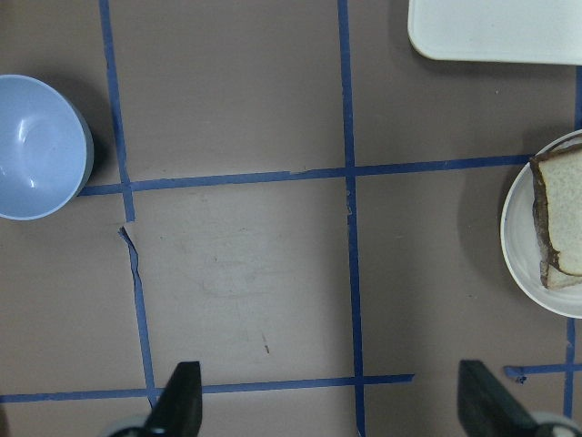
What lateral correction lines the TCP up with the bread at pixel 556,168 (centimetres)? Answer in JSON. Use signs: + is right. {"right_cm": 23.3}
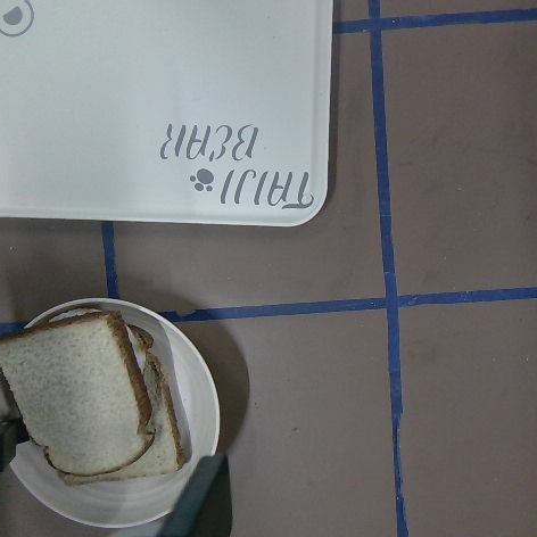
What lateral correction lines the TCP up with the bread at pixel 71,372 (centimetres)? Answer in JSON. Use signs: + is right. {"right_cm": -23.7}
